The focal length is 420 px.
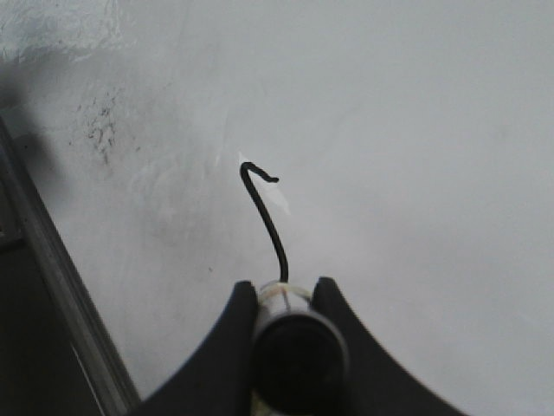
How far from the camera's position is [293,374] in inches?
3.10

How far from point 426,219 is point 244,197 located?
92mm

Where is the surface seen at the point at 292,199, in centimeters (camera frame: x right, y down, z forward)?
(0.6, 0.0, 21.0)

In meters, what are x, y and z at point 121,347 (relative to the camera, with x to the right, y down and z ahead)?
(-0.086, 0.080, 0.232)

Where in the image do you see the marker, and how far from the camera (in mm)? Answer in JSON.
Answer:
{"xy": [291, 343], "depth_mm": 80}

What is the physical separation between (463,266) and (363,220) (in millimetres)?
45

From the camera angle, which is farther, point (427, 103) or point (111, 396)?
point (111, 396)

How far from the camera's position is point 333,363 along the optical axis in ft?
0.255

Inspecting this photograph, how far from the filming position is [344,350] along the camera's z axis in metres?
0.080

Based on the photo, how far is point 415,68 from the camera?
0.642ft

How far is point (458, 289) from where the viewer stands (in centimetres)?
16.8

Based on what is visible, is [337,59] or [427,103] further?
[337,59]

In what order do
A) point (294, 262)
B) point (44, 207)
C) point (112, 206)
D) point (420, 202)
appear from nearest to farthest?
1. point (420, 202)
2. point (294, 262)
3. point (112, 206)
4. point (44, 207)

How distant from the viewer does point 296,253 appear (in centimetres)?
20.2

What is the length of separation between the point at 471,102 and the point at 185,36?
177mm

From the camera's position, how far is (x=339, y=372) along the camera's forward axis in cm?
7.7

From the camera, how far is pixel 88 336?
0.238 meters

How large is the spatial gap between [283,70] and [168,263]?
0.400ft
